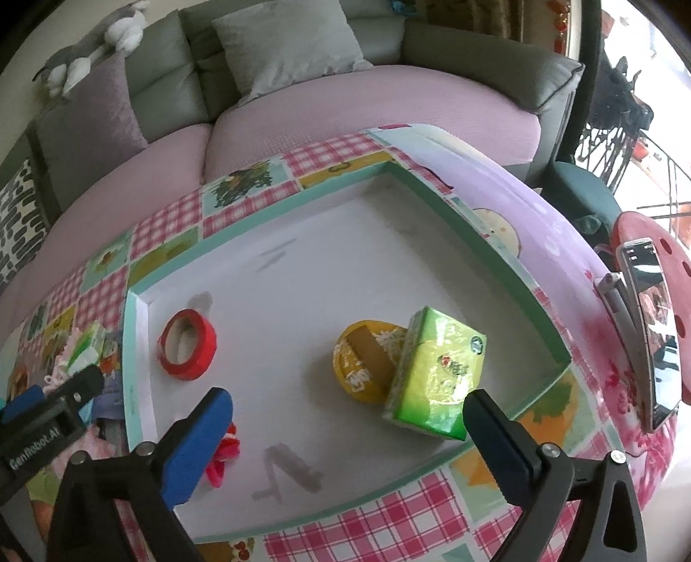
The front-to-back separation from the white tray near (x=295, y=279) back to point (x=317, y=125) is 20.8 cm.
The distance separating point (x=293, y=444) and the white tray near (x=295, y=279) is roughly 12.2 cm.
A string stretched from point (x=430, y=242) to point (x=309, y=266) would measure 9.8 cm.
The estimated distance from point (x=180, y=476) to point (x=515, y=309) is 19.7 cm.
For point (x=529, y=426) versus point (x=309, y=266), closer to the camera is point (x=529, y=426).
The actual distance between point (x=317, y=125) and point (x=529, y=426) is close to 48.9 cm.
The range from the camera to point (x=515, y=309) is 16.0 cm.
